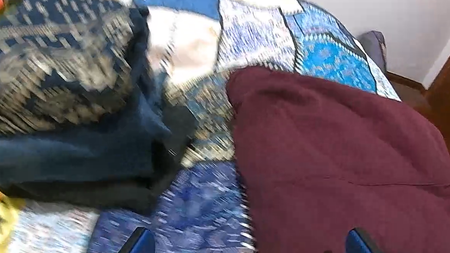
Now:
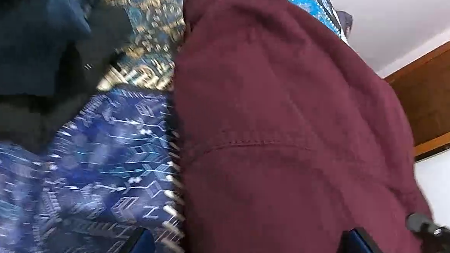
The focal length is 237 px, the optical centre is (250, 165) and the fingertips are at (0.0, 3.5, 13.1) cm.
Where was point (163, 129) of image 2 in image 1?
[236, 186]
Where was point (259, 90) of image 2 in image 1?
[286, 149]
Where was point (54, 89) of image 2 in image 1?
[153, 170]
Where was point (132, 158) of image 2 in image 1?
[217, 207]
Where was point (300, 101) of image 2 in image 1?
[319, 145]
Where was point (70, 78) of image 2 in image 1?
[161, 161]
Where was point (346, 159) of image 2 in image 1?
[363, 175]
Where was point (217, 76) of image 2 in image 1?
[259, 144]
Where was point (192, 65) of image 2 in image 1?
[242, 140]
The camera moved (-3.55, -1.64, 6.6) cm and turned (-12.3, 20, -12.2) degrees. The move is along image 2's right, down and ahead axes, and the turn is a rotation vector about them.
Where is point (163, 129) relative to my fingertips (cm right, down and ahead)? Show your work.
Same point in image 1: (236, 186)
Lens distortion: too large to triangulate
Depth by eye: about 15.0 cm
Right of the camera: about -5.9 cm
Down from the camera: about -2.4 cm
Offset = (right, down, depth) - fingertips = (-5.9, -2.4, 15.0) - (0.0, 3.5, 13.1) = (-5.9, -5.9, 1.9) cm
Would the fingertips close on that exact spot? no
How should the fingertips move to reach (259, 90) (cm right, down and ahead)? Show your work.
Same point in image 1: (286, 149)
Lens distortion: small
Without the rotation = (286, 149) rotated by (12.3, -20, 12.2) degrees = (211, 95)
Parallax in x = 211 - 259 = -48 px
Pixels from centre = 211 - 250 = -39 px
Depth = (focal length * move right - pixels from centre * move ahead) / parallax = (237 * (-3.55) - (-39) * 6.6) / (-48) = (-841.35 - (-257.4)) / (-48) = -583.95 / (-48) = 12.2 cm
Right of the camera = (x - centre x) * depth / focal length = (259 - 250) * 12.2 / 237 = 0.5 cm
Down from the camera = (y - centre y) * depth / focal length = (90 - 165) * 12.2 / 237 = -3.9 cm
Offset = (right, down, depth) - fingertips = (0.5, -3.9, 12.2) - (0.0, 3.5, 13.1) = (0.5, -7.4, -0.9) cm
Would the fingertips close on that exact spot? no
